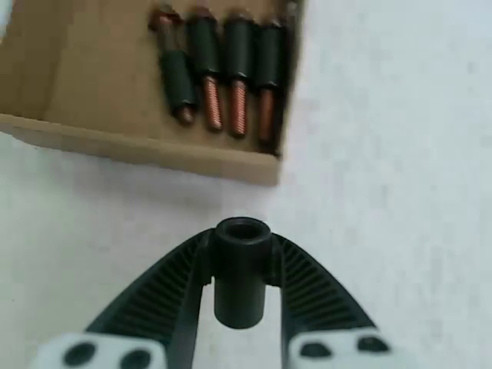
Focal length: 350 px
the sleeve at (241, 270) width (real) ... 19 millimeters
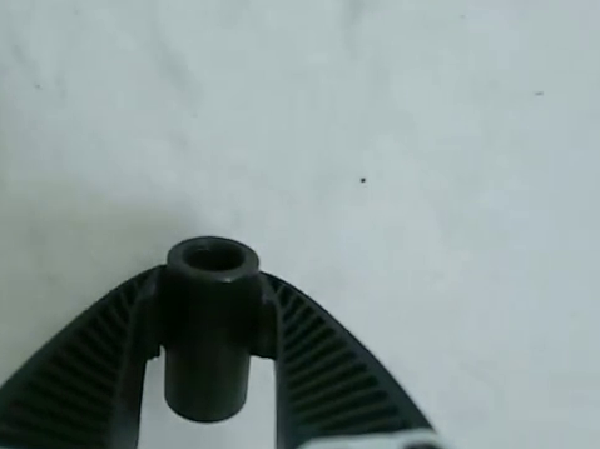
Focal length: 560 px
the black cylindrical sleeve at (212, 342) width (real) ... 20 millimeters
